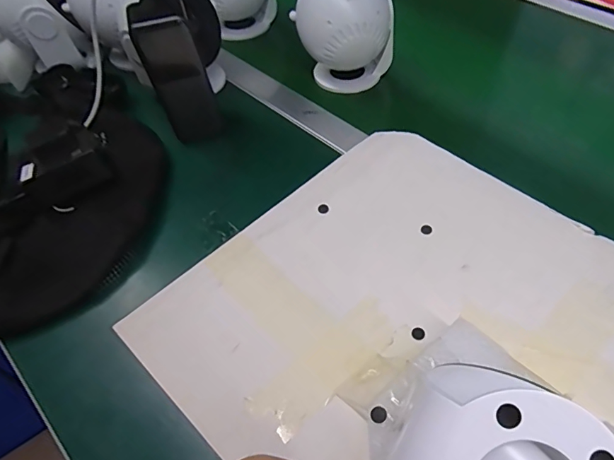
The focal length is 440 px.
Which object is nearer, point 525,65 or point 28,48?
point 28,48

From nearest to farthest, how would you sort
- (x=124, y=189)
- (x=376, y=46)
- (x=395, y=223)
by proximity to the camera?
1. (x=395, y=223)
2. (x=124, y=189)
3. (x=376, y=46)

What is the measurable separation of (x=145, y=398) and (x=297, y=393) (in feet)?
0.383

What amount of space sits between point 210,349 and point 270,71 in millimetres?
553

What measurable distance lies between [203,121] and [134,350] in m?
0.273

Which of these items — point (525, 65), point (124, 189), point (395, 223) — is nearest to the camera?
point (395, 223)

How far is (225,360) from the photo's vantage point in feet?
1.126

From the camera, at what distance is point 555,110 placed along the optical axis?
3.820 ft

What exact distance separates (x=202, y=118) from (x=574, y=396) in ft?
1.503

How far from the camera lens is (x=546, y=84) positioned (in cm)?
115.8

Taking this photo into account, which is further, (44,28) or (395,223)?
(44,28)

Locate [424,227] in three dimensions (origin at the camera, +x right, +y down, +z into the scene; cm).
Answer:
(11.1, -0.2, 39.8)

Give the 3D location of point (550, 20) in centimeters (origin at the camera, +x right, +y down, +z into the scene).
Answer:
(62.1, -53.1, 107.7)

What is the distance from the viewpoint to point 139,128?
550 mm

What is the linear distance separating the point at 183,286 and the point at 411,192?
232mm

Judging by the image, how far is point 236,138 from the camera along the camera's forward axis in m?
0.515

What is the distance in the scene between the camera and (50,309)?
404 millimetres

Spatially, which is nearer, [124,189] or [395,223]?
[395,223]

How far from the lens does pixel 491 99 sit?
1297 mm

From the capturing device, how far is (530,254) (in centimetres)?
36.5

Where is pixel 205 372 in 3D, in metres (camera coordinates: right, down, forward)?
(-0.076, 0.110, 0.339)

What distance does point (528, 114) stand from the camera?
4.044 ft

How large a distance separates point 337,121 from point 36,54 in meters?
0.399
